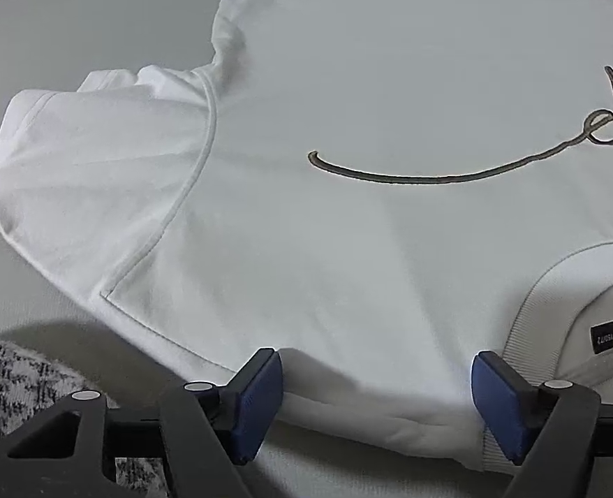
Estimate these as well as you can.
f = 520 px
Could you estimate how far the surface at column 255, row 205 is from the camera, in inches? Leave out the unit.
8.4
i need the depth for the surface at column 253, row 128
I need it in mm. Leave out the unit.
252
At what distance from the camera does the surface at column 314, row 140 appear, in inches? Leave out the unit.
9.7
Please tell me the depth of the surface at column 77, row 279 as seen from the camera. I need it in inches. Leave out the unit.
7.4
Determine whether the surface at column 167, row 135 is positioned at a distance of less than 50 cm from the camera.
Yes.
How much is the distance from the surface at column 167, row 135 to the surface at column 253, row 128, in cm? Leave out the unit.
4.3
